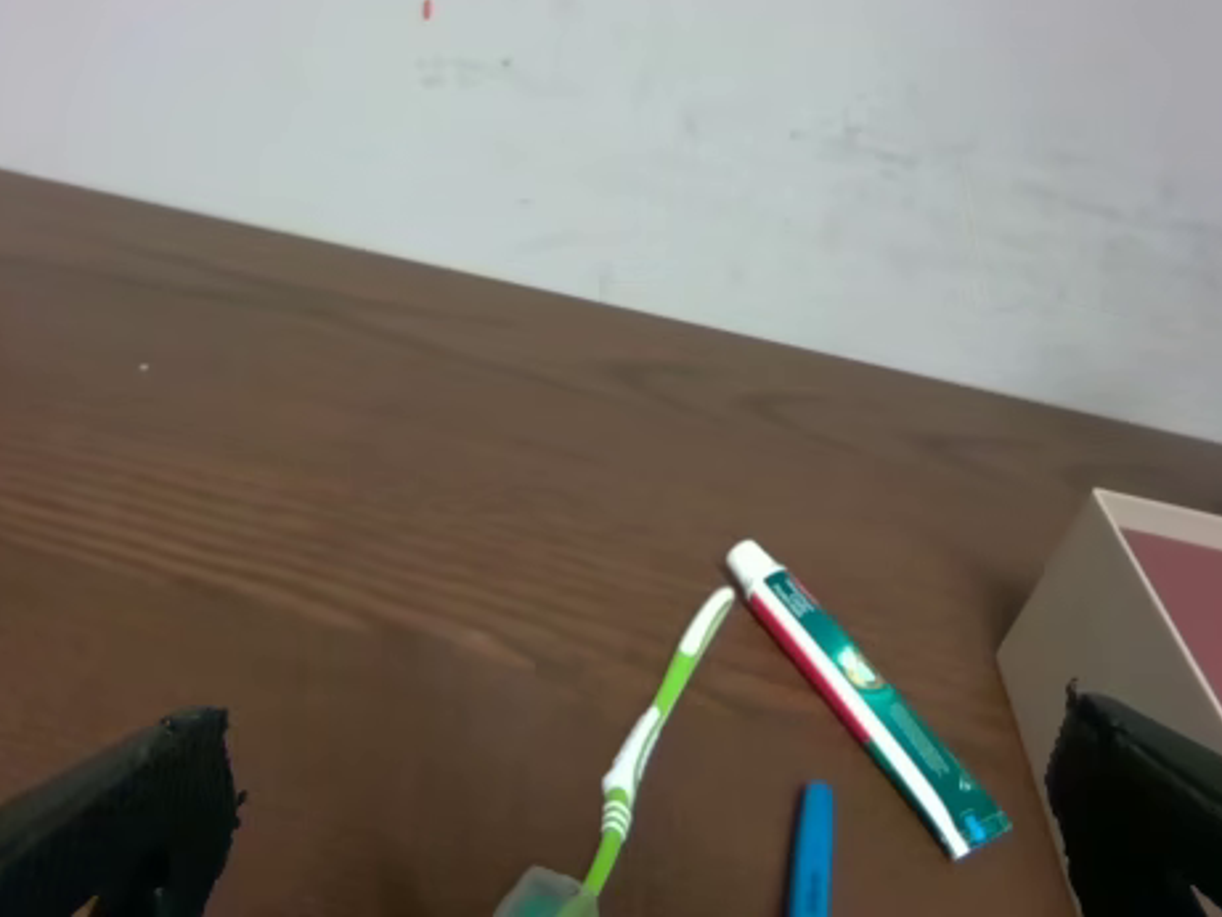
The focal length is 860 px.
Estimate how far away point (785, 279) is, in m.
0.60
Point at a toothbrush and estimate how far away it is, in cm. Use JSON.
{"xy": [624, 780], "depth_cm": 27.7}
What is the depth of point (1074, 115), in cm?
52.7
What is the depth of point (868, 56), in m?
0.53
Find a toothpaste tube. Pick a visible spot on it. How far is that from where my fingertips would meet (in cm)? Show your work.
Where the fingertips would meet: at (619, 747), depth ≈ 9.5 cm
Toothpaste tube: at (918, 761), depth ≈ 30.0 cm
Forward = object depth - fingertip depth = 30.0 - 9.5 = 20.5 cm
Right of the fingertips ≈ 10.3 cm
Down from the fingertips ≈ 7.8 cm
Distance = √(forward² + right² + down²) = √(20.5² + 10.3² + 7.8²) = 24.2 cm
